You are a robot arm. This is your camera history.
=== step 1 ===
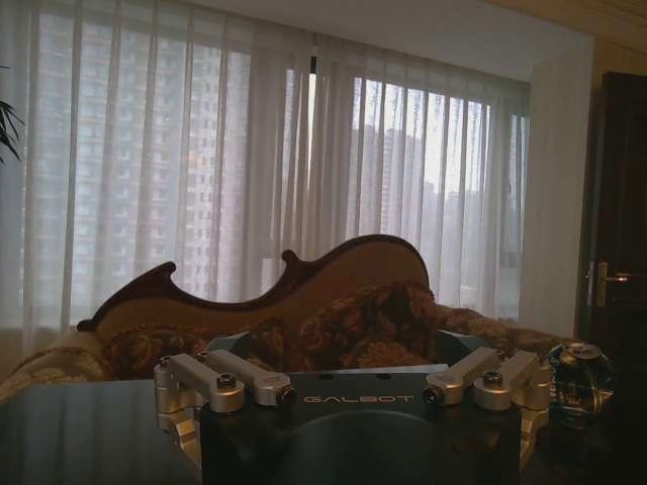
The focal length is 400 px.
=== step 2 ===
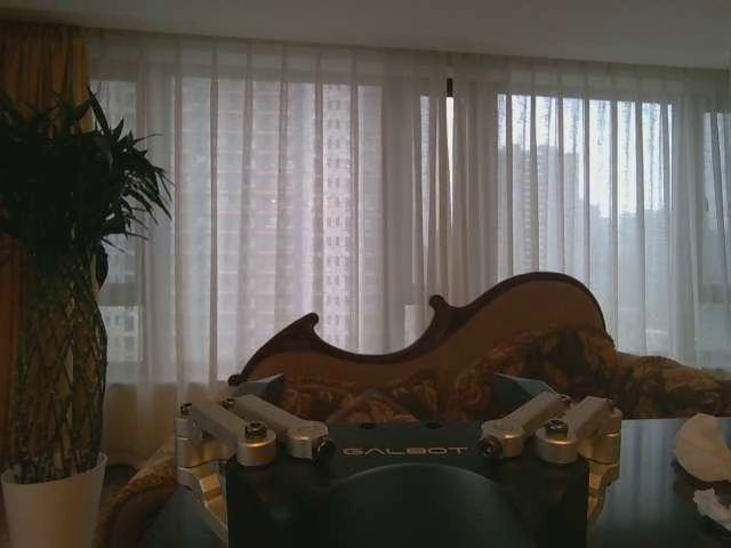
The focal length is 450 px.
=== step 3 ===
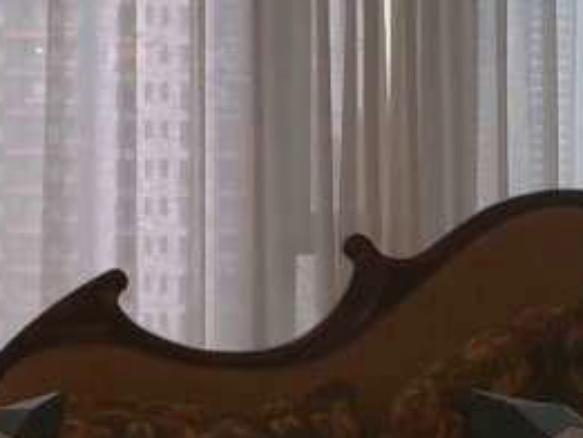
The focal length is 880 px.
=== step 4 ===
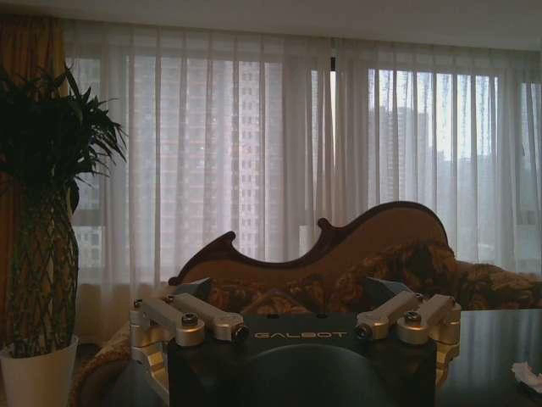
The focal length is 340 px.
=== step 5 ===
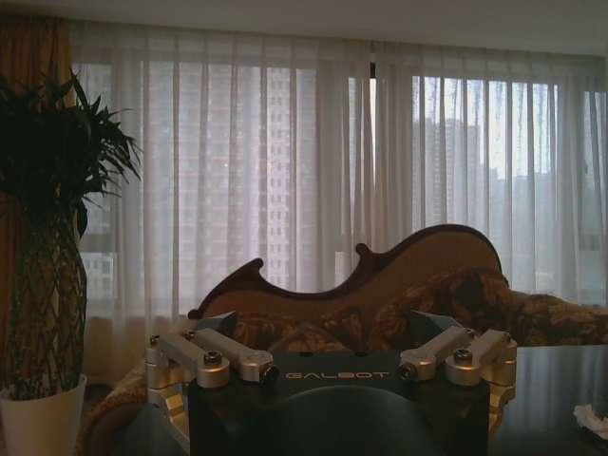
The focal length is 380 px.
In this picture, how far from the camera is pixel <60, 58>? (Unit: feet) 7.5
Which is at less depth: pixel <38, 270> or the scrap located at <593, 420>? scrap located at <593, 420>
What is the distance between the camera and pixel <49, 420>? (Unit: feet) 5.2
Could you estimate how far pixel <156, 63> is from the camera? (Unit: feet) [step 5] 8.1
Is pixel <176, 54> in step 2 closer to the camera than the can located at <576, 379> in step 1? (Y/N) N
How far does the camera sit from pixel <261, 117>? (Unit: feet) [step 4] 8.5
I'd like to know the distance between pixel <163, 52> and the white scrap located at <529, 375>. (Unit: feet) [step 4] 9.0
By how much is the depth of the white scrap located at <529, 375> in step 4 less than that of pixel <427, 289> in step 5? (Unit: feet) 4.5
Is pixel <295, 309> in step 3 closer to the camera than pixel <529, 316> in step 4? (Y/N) N
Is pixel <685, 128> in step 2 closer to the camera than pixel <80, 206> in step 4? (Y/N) N
